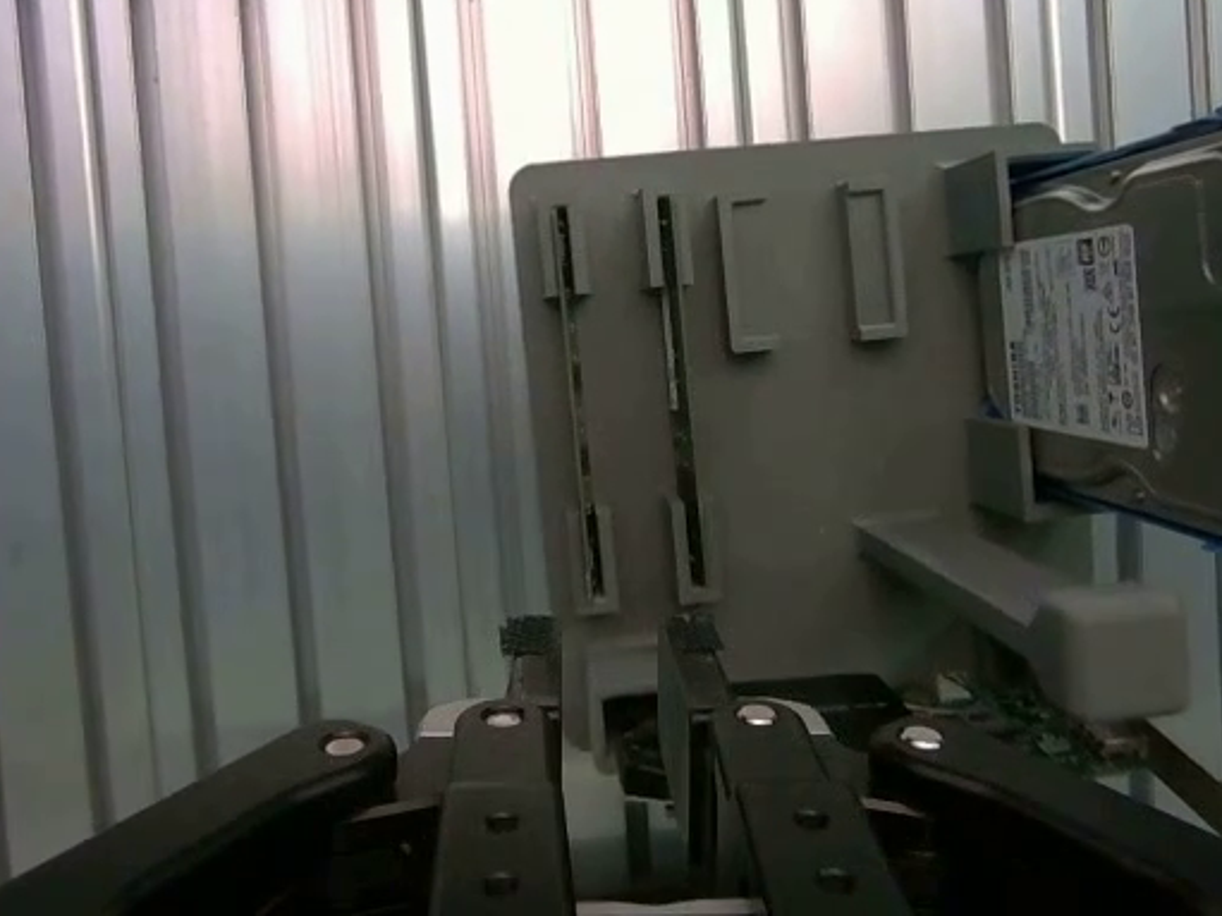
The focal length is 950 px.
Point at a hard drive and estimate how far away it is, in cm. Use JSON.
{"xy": [1168, 355], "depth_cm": 24.4}
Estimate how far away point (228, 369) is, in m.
0.35
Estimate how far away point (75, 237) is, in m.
0.34
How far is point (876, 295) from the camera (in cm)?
34.0
